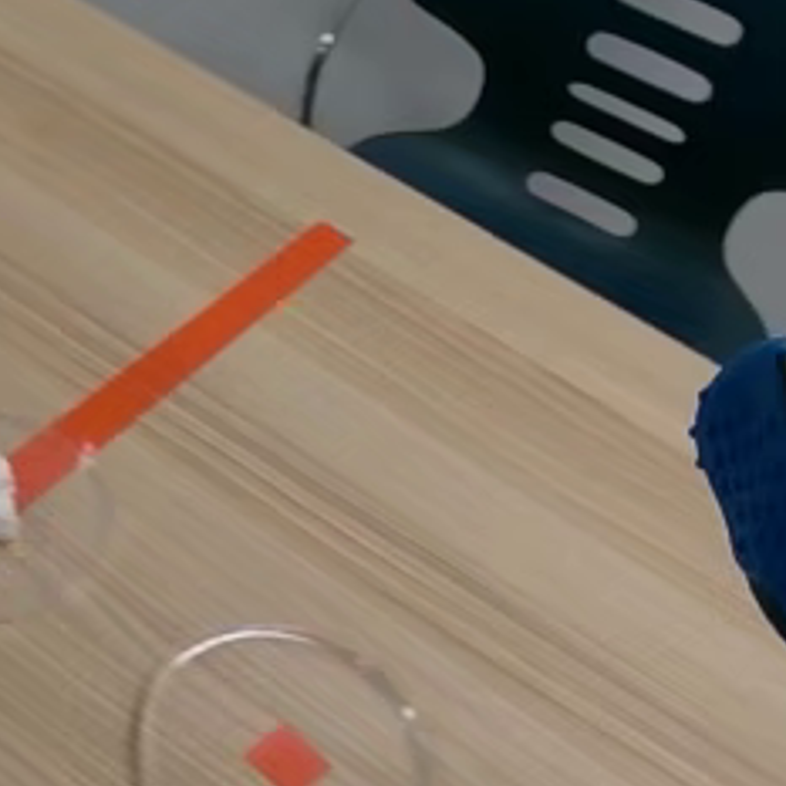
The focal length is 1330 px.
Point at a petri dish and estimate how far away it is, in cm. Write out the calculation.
Position in the image: (264, 726)
Edges: (136, 760), (430, 760)
Size in the image = 430 - 136 = 294 px
True size ≈ 9.3 cm
Depth = focal length × true size / size in the image = 1330 × 9.3 / 294 = 42.1 cm
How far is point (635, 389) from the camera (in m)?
0.59
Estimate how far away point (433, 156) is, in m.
1.25
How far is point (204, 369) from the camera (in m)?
0.52
